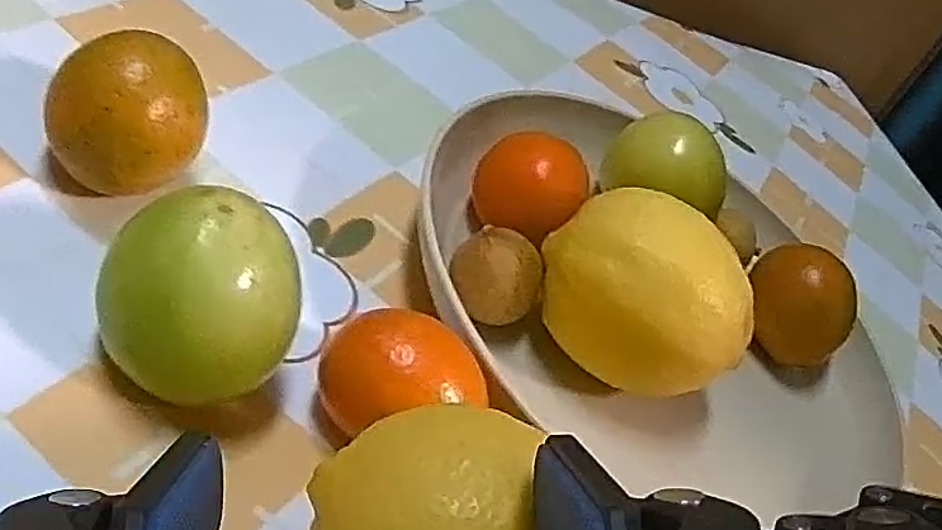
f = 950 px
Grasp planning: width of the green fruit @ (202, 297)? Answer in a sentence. Measured across, the green fruit @ (202, 297) comes to 1.8 in.
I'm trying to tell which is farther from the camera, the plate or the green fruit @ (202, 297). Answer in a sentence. Comparing the plate with the green fruit @ (202, 297), the object at greater depth is the plate.
